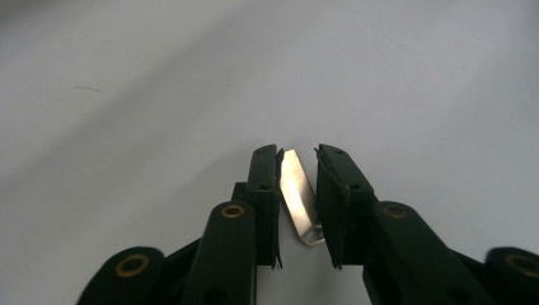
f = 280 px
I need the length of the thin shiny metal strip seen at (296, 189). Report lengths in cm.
3.7cm
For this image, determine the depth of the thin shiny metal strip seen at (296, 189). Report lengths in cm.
9.3cm
